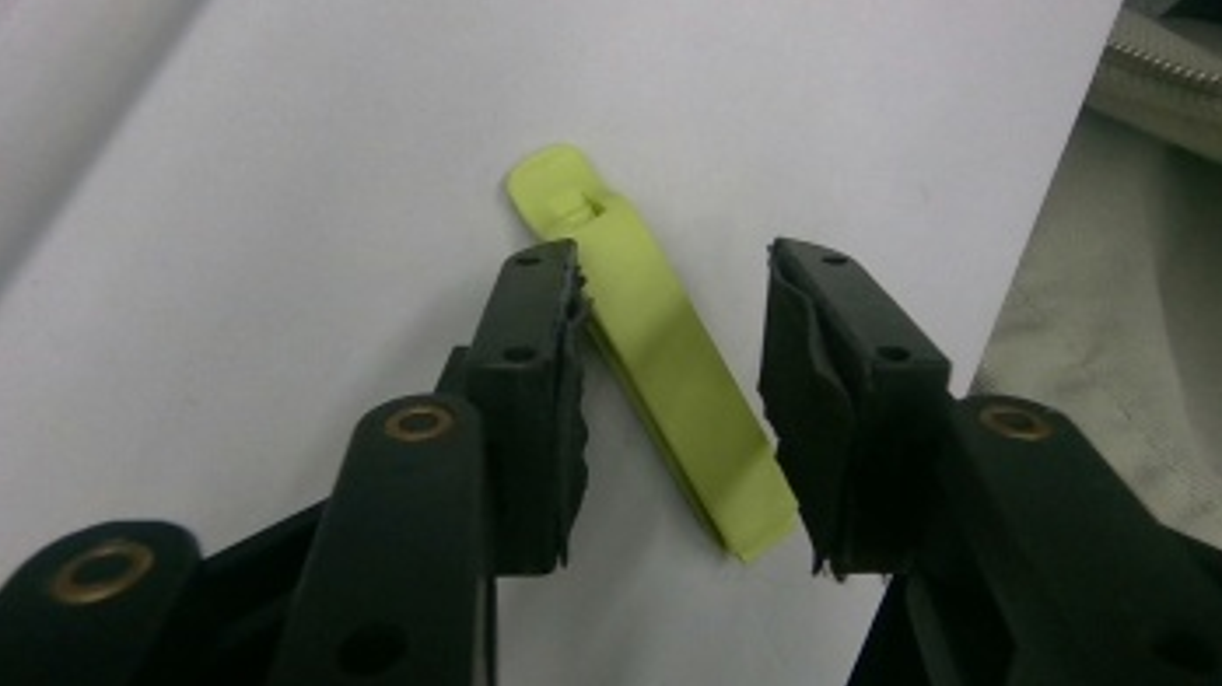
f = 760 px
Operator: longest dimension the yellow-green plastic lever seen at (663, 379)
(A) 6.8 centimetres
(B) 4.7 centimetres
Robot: (A) 6.8 centimetres
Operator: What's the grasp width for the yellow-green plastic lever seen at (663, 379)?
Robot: 1.4 centimetres
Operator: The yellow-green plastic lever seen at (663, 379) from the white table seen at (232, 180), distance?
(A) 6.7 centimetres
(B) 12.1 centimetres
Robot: (A) 6.7 centimetres
